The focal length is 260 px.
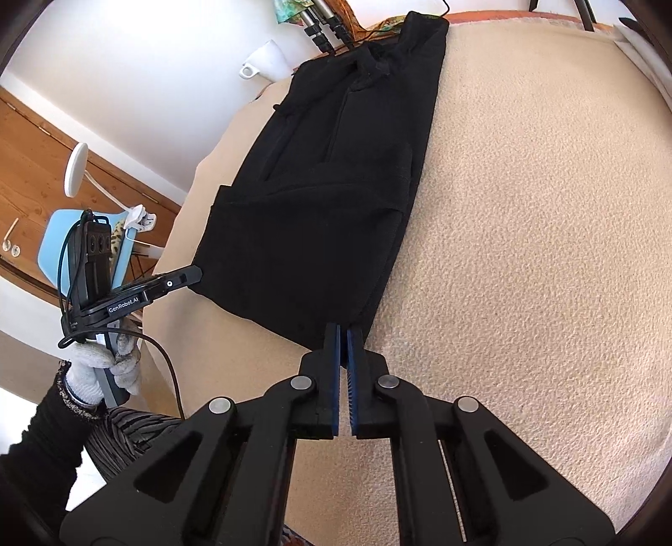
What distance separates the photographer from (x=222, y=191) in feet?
0.902

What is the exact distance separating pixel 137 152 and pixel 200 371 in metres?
1.528

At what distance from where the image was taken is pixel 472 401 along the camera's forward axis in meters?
0.065

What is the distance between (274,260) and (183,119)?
94.9 centimetres

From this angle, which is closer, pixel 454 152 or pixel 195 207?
pixel 454 152

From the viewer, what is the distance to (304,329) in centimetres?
15.4

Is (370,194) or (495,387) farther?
(370,194)

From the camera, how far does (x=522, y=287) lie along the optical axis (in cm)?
9.8

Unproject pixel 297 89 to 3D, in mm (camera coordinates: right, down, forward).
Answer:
(-61, -268, 322)

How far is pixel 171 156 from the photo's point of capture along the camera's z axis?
104.5 cm

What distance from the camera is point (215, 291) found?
22.5cm

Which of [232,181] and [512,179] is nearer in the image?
[512,179]

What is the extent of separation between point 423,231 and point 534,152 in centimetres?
9.1

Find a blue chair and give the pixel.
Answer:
(55,245)

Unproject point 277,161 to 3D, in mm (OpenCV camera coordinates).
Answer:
(-65, -113, 257)

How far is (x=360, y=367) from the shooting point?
88 mm

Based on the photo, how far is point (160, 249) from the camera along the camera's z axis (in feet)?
2.366

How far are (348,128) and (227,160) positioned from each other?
0.894 feet
